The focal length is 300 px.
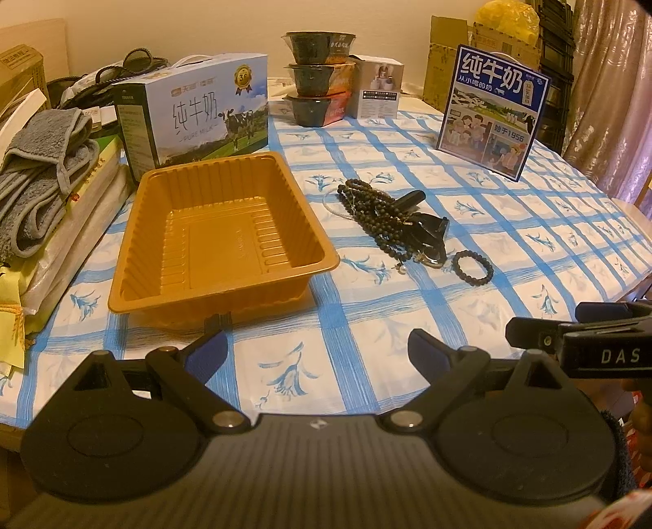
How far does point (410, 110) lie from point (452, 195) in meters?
0.637

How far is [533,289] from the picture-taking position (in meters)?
0.344

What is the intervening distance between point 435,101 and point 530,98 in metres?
0.630

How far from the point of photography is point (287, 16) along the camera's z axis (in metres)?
0.997

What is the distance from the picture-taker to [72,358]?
23.0 centimetres

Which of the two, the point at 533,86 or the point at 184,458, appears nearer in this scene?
the point at 184,458

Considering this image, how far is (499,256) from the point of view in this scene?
1.288 feet

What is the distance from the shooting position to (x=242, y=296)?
0.916 ft

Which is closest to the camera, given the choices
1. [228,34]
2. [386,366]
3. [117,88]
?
[386,366]

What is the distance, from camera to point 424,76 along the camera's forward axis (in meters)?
1.305

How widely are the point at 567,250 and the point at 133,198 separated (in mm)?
801

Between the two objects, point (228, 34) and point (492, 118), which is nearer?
point (492, 118)

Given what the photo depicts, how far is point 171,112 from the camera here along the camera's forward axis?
0.380 metres

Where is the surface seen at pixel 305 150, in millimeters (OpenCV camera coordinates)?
(-23, -226, 610)

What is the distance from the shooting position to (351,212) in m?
0.447

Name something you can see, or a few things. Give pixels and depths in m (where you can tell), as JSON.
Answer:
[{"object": "small dark bead bracelet", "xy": [474, 267]}, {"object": "empty orange plastic tray", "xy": [310, 228], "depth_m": 0.309}, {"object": "small white box", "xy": [379, 88], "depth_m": 0.752}, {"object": "black wristwatch", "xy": [428, 232], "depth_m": 0.367}]

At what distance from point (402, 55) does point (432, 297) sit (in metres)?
1.405

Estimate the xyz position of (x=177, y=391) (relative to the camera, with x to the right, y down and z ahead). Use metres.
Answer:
(-0.036, 0.035, 0.068)
